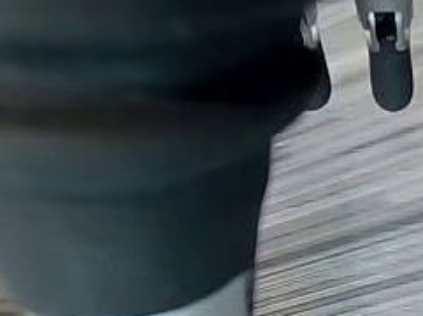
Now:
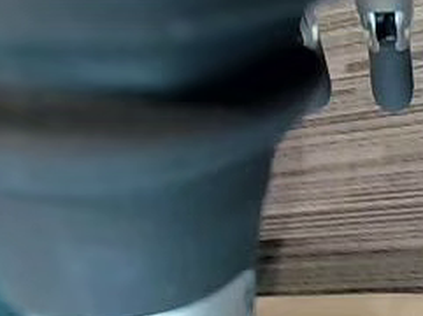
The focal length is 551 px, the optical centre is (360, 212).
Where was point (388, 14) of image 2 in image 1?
on the gripper
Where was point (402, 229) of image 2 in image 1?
out of view
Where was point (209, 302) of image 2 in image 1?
on the gripper
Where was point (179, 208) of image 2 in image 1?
on the gripper
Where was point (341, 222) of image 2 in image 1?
out of view
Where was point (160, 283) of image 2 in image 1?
on the gripper
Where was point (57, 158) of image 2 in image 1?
on the gripper
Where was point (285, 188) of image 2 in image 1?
out of view
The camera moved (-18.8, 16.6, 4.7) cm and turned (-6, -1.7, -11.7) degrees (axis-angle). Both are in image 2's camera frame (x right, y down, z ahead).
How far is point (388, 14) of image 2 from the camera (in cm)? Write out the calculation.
Match in image 1: it moves with the camera, so can't triangulate
Depth by eye ≈ 13.9 cm
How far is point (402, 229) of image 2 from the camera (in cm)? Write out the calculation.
Match in image 1: out of view, so can't triangulate
Depth by eye ≈ 66.8 cm
